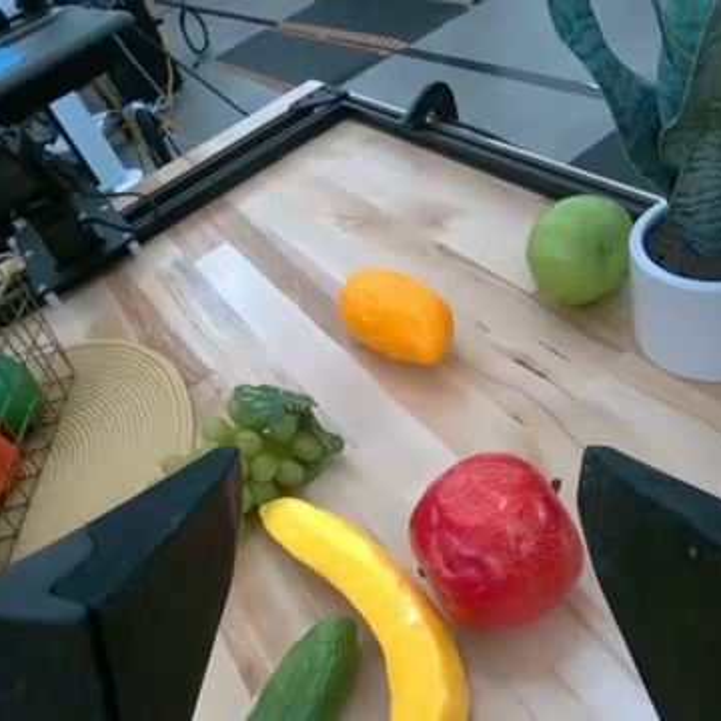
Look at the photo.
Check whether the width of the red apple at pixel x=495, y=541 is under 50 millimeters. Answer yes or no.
No.
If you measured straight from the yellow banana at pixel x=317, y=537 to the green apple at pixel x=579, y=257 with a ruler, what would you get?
244 millimeters.
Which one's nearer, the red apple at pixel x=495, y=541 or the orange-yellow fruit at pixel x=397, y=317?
The red apple.
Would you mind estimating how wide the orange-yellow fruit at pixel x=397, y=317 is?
56 millimeters.
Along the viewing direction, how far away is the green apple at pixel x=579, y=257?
423 millimeters.
